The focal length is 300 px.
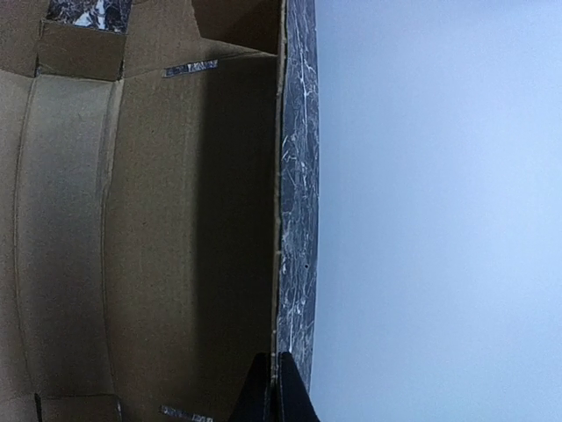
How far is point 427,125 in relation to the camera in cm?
53.0

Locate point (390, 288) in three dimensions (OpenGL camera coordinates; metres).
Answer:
(0.233, -0.153, -0.554)

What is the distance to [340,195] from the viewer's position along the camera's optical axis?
23.58 inches

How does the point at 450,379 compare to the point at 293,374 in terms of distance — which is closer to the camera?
the point at 293,374

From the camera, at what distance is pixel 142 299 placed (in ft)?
0.49

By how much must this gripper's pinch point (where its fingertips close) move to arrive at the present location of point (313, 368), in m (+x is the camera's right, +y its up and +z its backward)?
(0.089, -0.297, -0.510)

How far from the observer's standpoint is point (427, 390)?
1.660ft

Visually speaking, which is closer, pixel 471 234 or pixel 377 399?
pixel 471 234

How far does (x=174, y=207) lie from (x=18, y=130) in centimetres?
10.2

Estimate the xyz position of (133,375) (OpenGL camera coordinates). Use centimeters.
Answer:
(-8.3, -9.7, -14.7)

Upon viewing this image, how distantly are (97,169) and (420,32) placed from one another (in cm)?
68.1

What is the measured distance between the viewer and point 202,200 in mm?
150

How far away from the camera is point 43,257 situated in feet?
0.42

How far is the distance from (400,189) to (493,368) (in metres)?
0.44

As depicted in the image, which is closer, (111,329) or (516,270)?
(111,329)

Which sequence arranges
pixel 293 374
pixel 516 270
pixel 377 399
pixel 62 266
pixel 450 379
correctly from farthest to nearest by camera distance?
pixel 377 399 → pixel 450 379 → pixel 516 270 → pixel 62 266 → pixel 293 374

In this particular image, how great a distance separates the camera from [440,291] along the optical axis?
51.2 cm

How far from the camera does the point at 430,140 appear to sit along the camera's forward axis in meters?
0.53

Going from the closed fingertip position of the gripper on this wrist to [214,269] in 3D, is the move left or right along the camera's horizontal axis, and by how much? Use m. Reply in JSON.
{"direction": "left", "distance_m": 0.030}

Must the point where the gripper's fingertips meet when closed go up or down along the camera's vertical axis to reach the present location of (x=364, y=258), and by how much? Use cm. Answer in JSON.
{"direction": "down", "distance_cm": 4.2}

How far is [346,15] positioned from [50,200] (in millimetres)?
716

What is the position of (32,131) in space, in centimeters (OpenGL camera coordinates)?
(-13.1, 4.4, -12.4)

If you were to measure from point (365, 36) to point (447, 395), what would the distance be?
810 millimetres

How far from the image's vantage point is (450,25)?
0.50m

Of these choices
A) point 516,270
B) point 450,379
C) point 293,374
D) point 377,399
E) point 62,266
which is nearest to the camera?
point 293,374

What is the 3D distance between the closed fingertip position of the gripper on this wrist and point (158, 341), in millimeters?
85

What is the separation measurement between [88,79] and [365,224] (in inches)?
21.02
